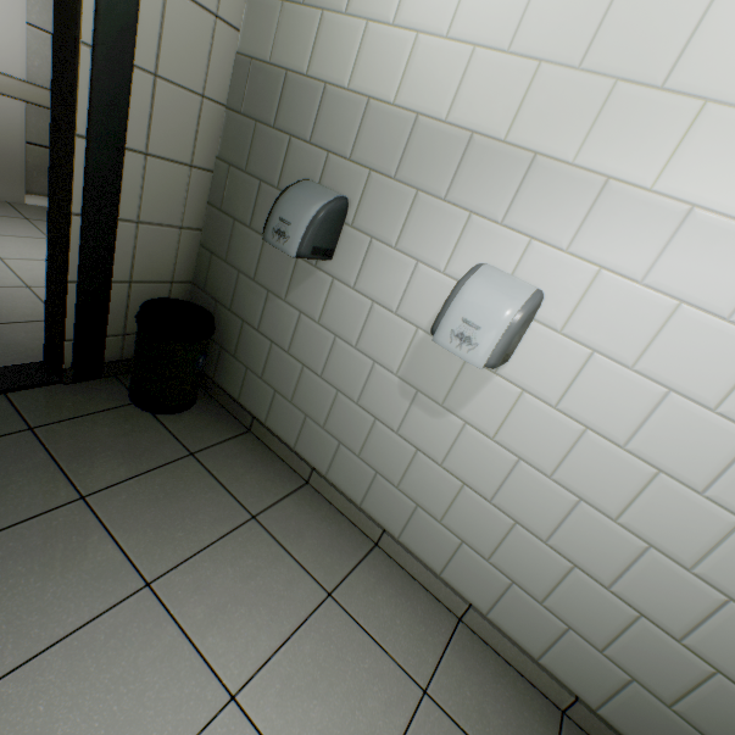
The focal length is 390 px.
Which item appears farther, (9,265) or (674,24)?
(9,265)

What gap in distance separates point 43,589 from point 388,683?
49.5 inches

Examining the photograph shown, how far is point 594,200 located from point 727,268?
1.39ft

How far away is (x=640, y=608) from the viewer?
4.59 ft

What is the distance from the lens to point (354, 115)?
166cm

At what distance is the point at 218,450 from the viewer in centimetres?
217

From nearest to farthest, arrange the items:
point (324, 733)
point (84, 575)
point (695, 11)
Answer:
1. point (695, 11)
2. point (324, 733)
3. point (84, 575)

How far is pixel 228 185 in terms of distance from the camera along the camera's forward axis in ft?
7.04

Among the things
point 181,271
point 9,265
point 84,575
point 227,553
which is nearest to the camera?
point 84,575

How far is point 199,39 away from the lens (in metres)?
1.80

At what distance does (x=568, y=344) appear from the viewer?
4.49ft

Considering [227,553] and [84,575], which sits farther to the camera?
[227,553]

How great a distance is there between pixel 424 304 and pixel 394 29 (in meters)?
1.07

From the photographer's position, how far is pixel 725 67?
103 cm

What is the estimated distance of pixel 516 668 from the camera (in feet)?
5.57

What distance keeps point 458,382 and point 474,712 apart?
1261 mm

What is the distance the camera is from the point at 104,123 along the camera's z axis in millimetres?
1685

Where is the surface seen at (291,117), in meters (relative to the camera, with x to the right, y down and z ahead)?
(-0.35, -1.18, 1.84)

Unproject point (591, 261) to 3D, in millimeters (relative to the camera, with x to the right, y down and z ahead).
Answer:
(752, -356, 1285)

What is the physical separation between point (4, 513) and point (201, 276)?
4.84 feet

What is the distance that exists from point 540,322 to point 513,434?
1.48 feet

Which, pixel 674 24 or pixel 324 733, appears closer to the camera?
pixel 674 24

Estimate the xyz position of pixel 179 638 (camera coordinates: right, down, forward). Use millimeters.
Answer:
(-644, 931, 1372)
